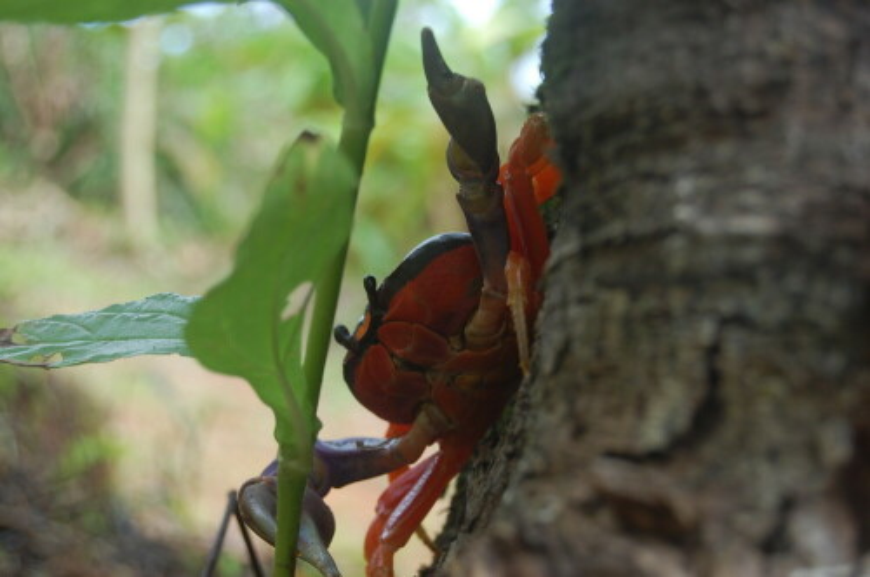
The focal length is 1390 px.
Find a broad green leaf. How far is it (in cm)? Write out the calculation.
Pixel: (277, 275)
Edges: (281, 438), (322, 143)
Span in pixels = √((322 - 281)² + (438 - 143)²) = 298 px
Physical span ≈ 5.5 cm
Distance from the camera = focal length × physical span / span in pixels = 1390 × 5.5 / 298 = 25.7 cm
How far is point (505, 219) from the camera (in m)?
0.322
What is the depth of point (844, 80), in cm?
24.4
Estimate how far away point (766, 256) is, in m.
0.236
